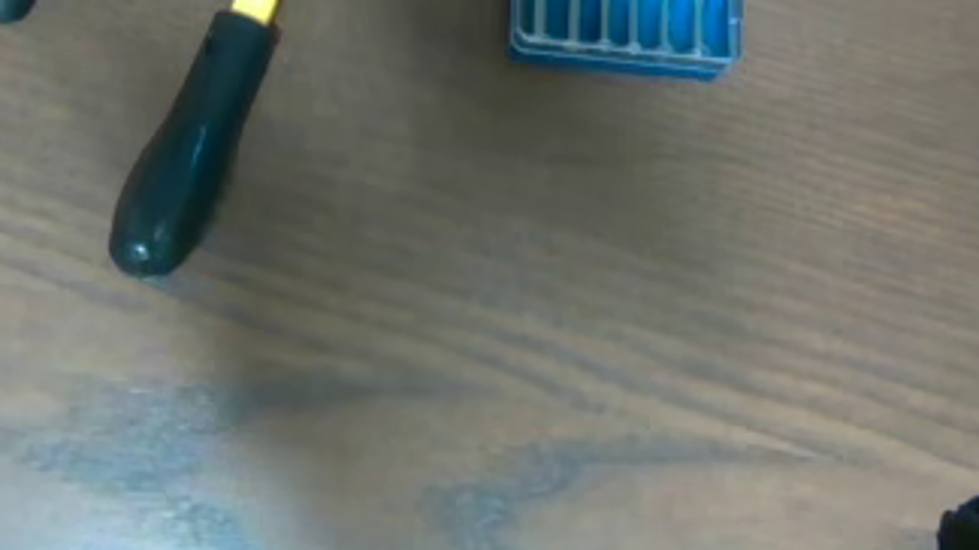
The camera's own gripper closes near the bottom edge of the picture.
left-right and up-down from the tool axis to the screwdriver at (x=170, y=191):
Left by 3.1 in; down by 1.6 in
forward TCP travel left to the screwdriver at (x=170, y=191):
6.4 in
